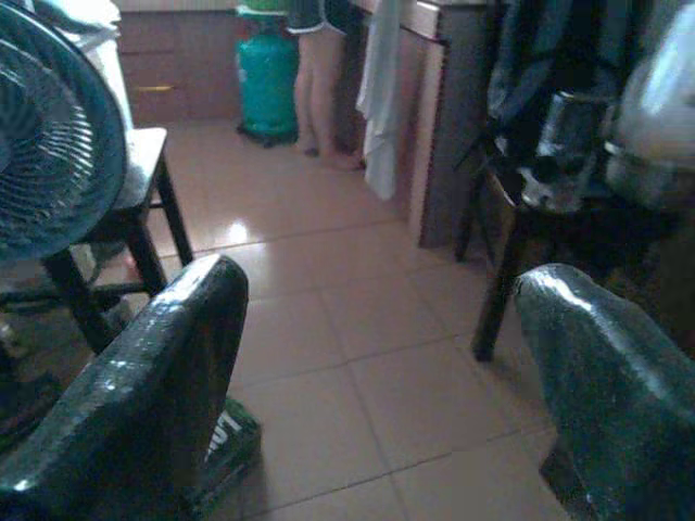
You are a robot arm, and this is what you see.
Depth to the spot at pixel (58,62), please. 396 millimetres
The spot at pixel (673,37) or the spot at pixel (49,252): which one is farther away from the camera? The spot at pixel (673,37)
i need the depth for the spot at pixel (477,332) 982 millimetres
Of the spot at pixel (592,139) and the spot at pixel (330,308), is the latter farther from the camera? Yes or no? Yes
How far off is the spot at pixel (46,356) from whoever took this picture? 989 millimetres
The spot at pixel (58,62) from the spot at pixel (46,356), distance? 833 millimetres
